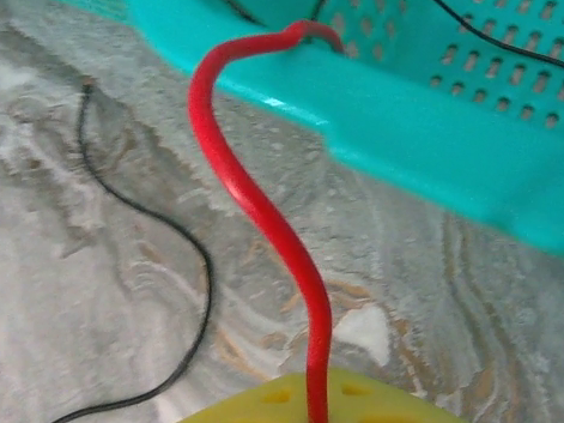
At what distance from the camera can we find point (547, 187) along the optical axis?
2.40 inches

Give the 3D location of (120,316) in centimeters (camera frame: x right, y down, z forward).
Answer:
(-6.5, 4.3, 19.2)

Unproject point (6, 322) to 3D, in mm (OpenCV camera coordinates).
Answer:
(-119, 48, 207)

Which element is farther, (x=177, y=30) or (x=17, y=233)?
(x=17, y=233)

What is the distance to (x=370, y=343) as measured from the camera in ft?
0.531

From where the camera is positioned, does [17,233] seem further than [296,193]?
Yes

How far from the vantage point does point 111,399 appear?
0.183 meters

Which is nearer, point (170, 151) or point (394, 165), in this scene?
point (394, 165)

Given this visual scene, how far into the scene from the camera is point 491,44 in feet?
0.581

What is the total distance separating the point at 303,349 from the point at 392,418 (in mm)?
99

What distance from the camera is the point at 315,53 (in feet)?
0.255

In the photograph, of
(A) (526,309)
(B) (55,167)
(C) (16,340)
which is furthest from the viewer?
(B) (55,167)

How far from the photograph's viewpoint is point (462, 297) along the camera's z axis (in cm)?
15.7

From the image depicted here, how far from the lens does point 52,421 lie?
0.187 m

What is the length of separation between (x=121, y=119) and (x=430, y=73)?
13.9 centimetres

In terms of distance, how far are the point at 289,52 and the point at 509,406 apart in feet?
0.432

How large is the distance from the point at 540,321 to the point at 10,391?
206 mm

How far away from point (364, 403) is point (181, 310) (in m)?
0.123

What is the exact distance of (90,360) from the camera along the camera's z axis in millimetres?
190

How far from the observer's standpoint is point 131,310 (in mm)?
192

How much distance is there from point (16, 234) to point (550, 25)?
242mm

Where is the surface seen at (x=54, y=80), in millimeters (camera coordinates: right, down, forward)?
(-114, -66, 241)

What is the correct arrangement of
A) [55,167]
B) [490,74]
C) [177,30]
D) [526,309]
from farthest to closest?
[55,167] > [490,74] > [526,309] > [177,30]
